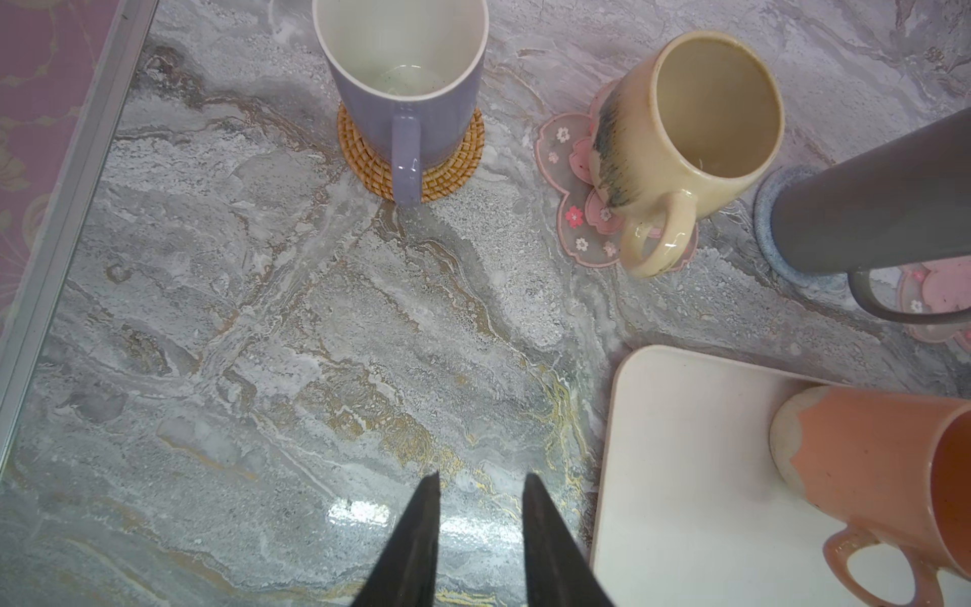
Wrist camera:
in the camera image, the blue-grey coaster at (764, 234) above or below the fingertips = above
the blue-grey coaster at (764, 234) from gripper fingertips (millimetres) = 325
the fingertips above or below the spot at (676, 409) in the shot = below
